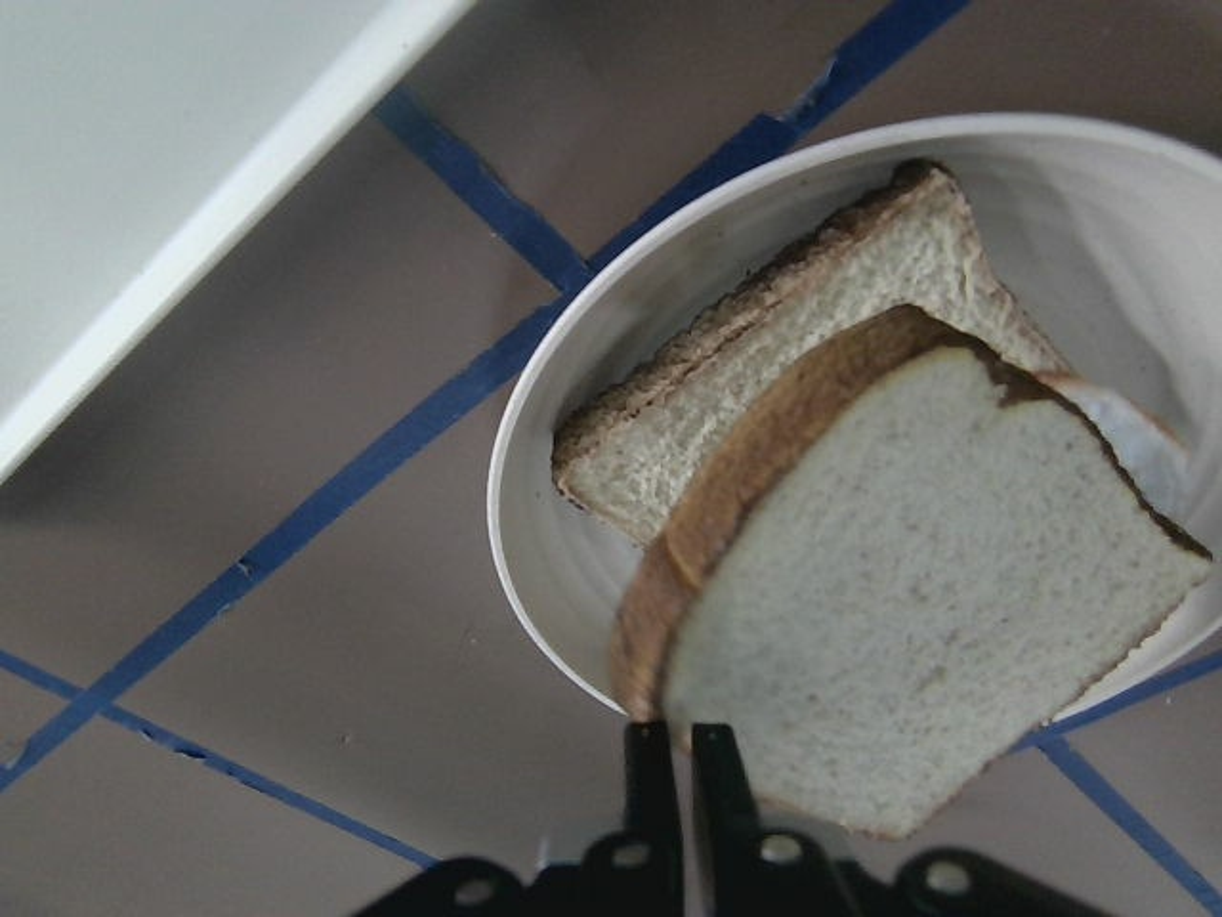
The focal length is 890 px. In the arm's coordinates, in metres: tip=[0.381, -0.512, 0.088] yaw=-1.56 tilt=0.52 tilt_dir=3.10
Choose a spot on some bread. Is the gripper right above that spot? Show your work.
Bread: at (913, 553)
Going straight down, the gripper lands at: (669, 518)
Error right in the picture ≈ 0.044 m
Error up in the picture ≈ 0.028 m, ignoring height (the point only appears below the landing spot because of the viewpoint)
Picture right, in the arm's axes = (cos(yaw), sin(yaw)) = (cos(-1.56), sin(-1.56)) = (0.011, -1.000)
Picture up, in the arm's axes = (-sin(yaw), cos(yaw)) = (1.000, 0.011)
Move = error right × picture right + error up × picture up = 0.044 × (0.011, -1.000) + 0.028 × (1.000, 0.011) = (0.028, -0.044) m
Goal = tip + move = (0.381, -0.512) + (0.028, -0.044) = (0.409, -0.556) m
Distance to move = √(0.028² + (-0.044)²) = 0.052 m
Lined up (within 0.02 m)? 0.052 ≥ 0.02, so no
